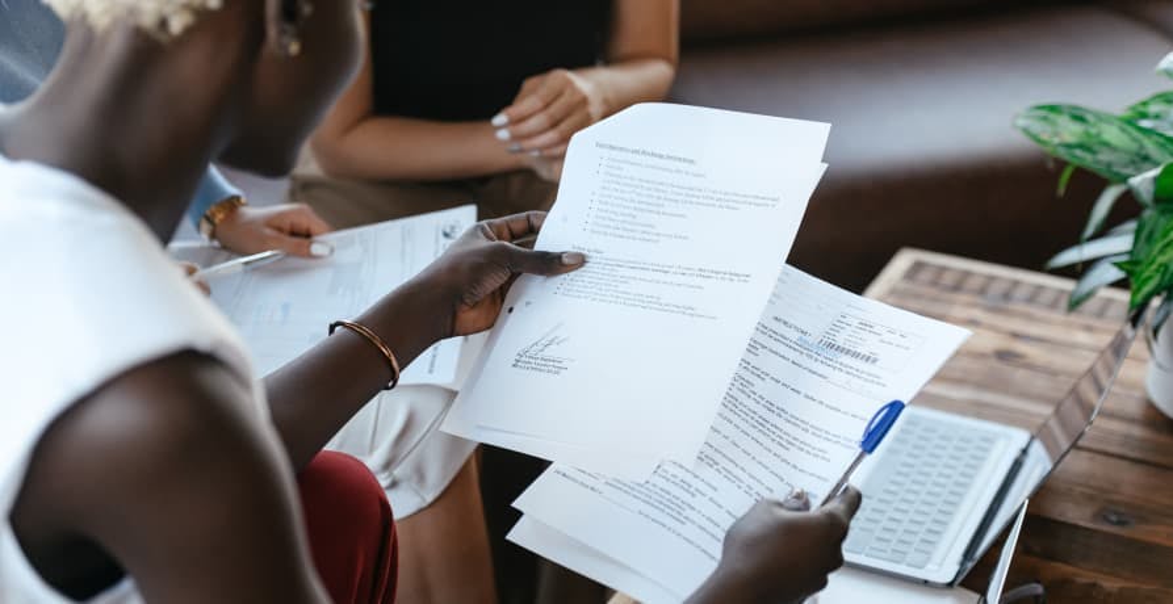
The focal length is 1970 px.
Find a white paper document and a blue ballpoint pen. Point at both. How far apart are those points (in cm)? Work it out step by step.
White paper document: at (644, 285), depth ≈ 138.1 cm
Blue ballpoint pen: at (868, 443), depth ≈ 130.2 cm
Offset across the image ≈ 18.0 cm
Depth offset = 138.1 - 130.2 = 7.9 cm
Straight-line distance = √(offset across the image² + depth offset²) = √(18.0² + 7.9²) = 19.7 cm
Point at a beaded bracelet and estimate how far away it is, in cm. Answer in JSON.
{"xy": [376, 343], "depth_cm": 139.4}
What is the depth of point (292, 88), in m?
1.130
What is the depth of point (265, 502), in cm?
103.8
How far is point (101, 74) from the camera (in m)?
1.063
